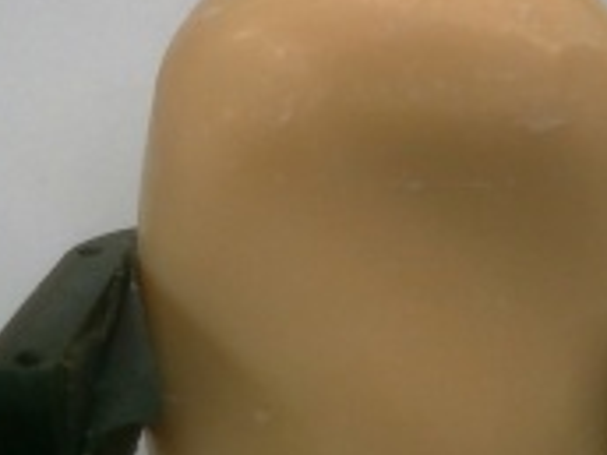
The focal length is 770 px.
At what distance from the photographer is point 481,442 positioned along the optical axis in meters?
0.080

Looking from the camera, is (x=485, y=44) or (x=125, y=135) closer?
(x=485, y=44)

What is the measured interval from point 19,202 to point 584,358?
110mm

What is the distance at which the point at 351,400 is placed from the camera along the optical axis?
79 millimetres

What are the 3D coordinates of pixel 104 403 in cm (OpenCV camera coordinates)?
(-2.0, 1.8, 7.7)

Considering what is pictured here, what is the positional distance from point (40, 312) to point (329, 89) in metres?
0.036

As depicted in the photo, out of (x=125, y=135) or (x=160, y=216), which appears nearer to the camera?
(x=160, y=216)

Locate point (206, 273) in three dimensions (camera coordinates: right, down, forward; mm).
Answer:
(-10, 5, 81)

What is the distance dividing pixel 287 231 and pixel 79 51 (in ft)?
0.324

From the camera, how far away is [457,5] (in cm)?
7.4

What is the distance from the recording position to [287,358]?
0.260 ft

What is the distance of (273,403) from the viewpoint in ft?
0.264

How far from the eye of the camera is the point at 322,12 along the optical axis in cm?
7.4

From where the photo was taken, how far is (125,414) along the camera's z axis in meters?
0.078

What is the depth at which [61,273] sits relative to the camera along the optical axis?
86 millimetres

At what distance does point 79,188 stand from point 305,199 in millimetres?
85

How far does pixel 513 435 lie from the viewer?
0.081 m

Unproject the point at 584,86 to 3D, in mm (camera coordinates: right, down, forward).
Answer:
(28, -14, 77)

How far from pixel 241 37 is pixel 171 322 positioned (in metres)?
0.032

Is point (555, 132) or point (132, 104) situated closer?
point (555, 132)
